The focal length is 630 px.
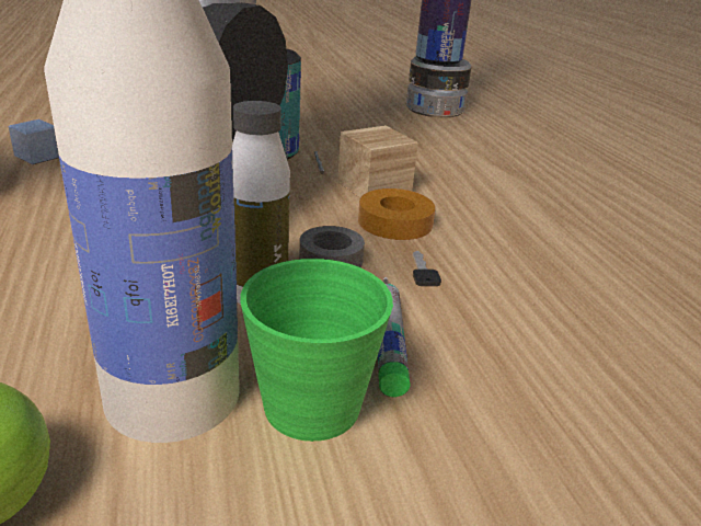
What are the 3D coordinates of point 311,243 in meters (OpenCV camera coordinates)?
(-0.031, -0.015, 0.493)

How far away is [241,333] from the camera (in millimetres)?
418

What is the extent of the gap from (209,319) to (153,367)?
0.04 m

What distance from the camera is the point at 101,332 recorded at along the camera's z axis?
30.4cm

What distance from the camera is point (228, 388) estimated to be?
0.34 metres

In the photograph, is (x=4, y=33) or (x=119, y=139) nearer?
(x=119, y=139)

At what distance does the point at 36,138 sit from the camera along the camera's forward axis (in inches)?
24.90

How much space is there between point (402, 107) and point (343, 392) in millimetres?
661

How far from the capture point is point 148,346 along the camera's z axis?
30.0 centimetres

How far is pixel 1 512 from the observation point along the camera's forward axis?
0.861 ft

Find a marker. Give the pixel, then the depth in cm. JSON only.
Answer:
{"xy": [393, 352], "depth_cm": 38.2}

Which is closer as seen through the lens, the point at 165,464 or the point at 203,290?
the point at 203,290

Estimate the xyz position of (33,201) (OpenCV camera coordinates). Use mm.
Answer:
(-287, -56, 569)

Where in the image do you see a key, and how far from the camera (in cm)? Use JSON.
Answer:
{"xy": [424, 273], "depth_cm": 49.5}

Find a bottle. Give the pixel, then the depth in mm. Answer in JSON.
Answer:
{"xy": [260, 190], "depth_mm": 402}

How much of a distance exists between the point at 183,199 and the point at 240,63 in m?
0.20

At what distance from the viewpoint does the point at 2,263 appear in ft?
1.55

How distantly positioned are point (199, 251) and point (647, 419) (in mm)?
277

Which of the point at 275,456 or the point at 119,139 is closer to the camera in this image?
the point at 119,139

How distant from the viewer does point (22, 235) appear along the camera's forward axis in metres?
0.51
